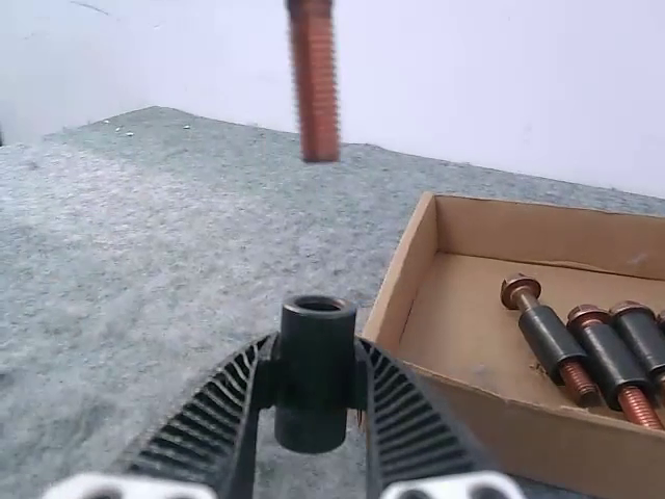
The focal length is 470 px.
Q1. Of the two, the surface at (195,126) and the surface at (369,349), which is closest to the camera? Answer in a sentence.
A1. Comparing the surface at (195,126) and the surface at (369,349), the smaller distance from the camera belongs to the surface at (369,349).

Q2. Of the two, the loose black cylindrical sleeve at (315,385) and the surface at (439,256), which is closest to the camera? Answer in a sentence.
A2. Comparing the loose black cylindrical sleeve at (315,385) and the surface at (439,256), the smaller distance from the camera belongs to the loose black cylindrical sleeve at (315,385).

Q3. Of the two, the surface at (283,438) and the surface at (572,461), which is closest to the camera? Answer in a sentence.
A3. Comparing the surface at (283,438) and the surface at (572,461), the smaller distance from the camera belongs to the surface at (283,438).

